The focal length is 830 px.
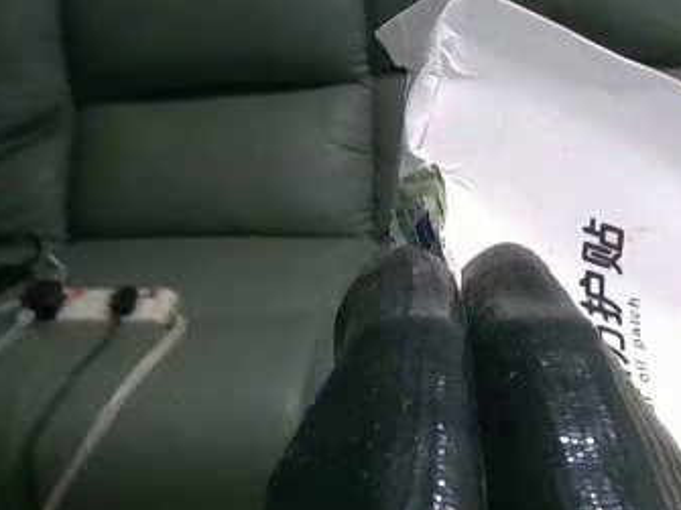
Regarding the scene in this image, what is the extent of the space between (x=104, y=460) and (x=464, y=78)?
820 millimetres

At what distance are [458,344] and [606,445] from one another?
0.016 metres

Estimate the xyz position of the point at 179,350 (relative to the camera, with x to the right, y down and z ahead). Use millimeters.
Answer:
(-181, 107, 946)

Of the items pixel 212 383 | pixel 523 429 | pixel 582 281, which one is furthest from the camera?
pixel 212 383

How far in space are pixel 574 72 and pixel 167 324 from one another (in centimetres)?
90.8

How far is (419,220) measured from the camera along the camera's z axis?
111 mm

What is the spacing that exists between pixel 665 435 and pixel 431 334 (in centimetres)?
2.0

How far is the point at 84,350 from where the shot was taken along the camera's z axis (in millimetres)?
969

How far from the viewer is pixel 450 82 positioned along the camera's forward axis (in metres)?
0.132

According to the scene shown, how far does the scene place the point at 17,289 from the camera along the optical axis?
3.723 ft

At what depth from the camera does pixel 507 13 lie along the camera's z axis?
0.146 m

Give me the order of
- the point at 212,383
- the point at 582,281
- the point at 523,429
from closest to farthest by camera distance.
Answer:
the point at 523,429
the point at 582,281
the point at 212,383

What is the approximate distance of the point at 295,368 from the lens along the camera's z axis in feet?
2.928

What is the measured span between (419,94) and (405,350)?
7.3 centimetres

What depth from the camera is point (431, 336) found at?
0.230 ft

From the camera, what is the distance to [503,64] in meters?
0.136

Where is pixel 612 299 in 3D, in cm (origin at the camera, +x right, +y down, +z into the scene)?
(4.0, 0.7, 12.1)

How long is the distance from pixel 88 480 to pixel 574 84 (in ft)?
2.760

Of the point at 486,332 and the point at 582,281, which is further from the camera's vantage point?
the point at 582,281

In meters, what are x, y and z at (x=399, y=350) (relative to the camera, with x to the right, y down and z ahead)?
(0.005, 0.008, 0.068)

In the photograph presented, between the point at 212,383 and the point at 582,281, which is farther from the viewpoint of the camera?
the point at 212,383

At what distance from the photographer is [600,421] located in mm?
61
